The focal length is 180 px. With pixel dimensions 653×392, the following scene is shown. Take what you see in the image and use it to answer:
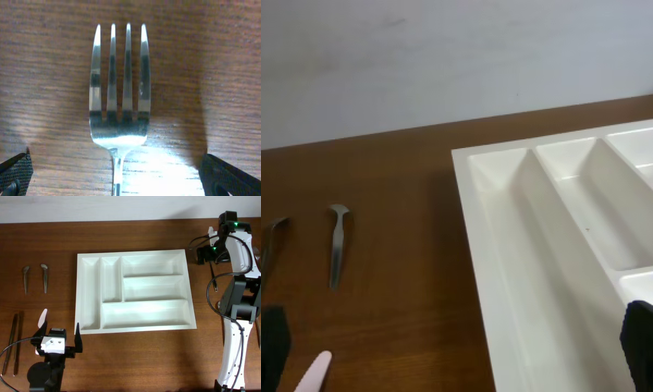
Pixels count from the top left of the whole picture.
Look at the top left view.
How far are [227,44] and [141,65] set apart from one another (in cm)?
4.1

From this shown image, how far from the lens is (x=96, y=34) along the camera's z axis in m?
0.078

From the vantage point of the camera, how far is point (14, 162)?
0.075 m

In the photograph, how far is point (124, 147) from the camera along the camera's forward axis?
0.295ft

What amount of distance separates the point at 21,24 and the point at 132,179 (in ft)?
0.324

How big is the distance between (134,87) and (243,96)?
5.5cm

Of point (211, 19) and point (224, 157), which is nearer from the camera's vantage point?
point (211, 19)

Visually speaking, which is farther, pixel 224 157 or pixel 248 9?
pixel 224 157

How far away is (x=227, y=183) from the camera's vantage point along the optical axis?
0.250ft

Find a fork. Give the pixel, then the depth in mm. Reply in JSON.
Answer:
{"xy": [119, 129], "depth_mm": 87}

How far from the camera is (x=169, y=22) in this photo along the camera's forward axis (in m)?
0.080

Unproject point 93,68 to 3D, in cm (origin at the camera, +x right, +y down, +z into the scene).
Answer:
(-1.7, -1.4, 8.2)

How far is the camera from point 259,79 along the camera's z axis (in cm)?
9.1

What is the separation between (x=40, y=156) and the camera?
0.305 ft

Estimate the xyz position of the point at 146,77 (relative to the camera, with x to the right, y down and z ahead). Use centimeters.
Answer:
(0.7, -1.0, 8.5)

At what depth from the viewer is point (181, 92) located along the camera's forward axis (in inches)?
3.53

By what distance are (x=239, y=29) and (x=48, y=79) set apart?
91 millimetres
